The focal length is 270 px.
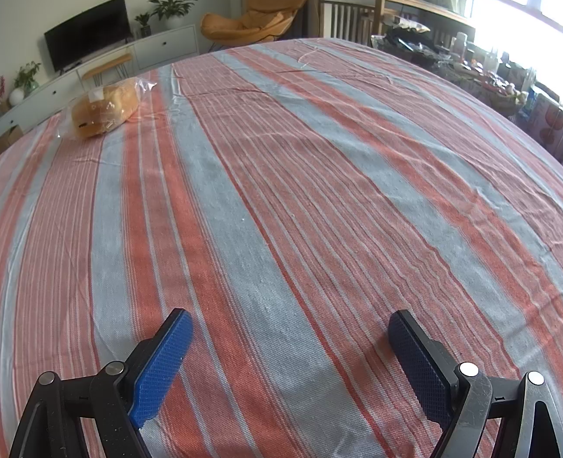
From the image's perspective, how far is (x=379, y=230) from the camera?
0.140 meters

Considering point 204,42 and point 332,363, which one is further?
point 204,42

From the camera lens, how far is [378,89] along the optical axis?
0.899ft

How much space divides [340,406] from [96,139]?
32.2 centimetres

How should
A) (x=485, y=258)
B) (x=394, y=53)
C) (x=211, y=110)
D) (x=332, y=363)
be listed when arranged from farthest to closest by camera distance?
(x=394, y=53) → (x=211, y=110) → (x=485, y=258) → (x=332, y=363)

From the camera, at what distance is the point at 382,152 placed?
18.8 cm

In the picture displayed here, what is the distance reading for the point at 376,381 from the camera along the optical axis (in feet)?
0.298

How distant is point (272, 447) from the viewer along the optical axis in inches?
3.00

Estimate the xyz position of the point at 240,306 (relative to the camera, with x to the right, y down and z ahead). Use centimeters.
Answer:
(-1.9, 3.5, 11.6)

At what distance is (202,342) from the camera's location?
0.346 ft

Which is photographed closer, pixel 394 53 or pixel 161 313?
pixel 161 313

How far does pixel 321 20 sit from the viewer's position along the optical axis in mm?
1713

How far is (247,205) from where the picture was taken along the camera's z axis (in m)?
0.156

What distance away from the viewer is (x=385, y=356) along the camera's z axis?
0.097 meters

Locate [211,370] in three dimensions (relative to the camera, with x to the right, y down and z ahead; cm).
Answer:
(-3.0, 5.9, 9.7)

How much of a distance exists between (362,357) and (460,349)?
50 millimetres

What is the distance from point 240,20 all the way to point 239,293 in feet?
7.648

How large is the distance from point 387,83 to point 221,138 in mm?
234

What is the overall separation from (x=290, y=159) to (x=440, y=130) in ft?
0.526

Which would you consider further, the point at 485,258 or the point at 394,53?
the point at 394,53

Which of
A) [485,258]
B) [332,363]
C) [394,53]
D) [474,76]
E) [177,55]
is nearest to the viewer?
[332,363]

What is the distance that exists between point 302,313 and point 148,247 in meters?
0.093

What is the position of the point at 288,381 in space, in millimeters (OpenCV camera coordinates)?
(3, 61, 94)
